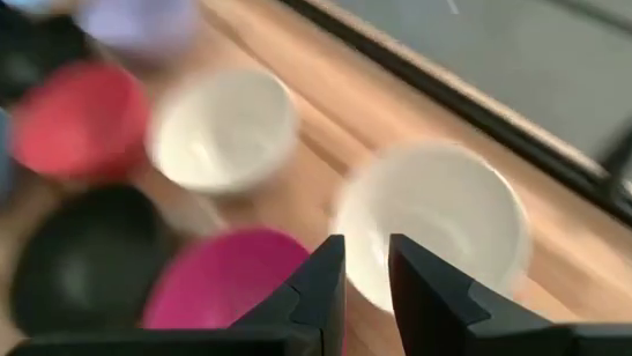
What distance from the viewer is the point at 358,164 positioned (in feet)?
1.345

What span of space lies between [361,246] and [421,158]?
0.098 metres

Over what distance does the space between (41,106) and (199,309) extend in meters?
0.331

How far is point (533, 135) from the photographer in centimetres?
38.4

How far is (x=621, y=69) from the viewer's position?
4.601 ft

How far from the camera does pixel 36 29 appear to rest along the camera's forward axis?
57.5cm

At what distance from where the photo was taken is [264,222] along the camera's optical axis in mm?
400

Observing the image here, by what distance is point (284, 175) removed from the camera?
0.421 m

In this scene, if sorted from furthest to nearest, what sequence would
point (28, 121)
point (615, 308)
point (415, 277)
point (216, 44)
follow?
point (216, 44)
point (28, 121)
point (615, 308)
point (415, 277)

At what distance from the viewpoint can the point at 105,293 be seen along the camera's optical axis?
0.379 m

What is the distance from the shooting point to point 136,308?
363mm

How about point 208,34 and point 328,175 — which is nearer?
point 328,175

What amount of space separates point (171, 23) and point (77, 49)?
15.4 cm

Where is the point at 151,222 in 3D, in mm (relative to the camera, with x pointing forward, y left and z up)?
(391, 167, -46)

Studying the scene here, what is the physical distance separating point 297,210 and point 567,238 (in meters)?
0.264

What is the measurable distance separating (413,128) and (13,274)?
423mm

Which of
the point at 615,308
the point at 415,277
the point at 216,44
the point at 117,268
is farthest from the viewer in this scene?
the point at 216,44

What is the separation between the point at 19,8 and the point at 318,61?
1.611 ft

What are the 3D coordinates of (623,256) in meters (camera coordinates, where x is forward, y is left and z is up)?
(0.319, -0.278, -0.070)

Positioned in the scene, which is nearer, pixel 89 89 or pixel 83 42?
pixel 89 89

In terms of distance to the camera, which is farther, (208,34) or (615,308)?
(208,34)

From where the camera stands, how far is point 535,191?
1.181 ft

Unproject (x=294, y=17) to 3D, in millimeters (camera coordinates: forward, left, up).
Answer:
(534, 30, 226)
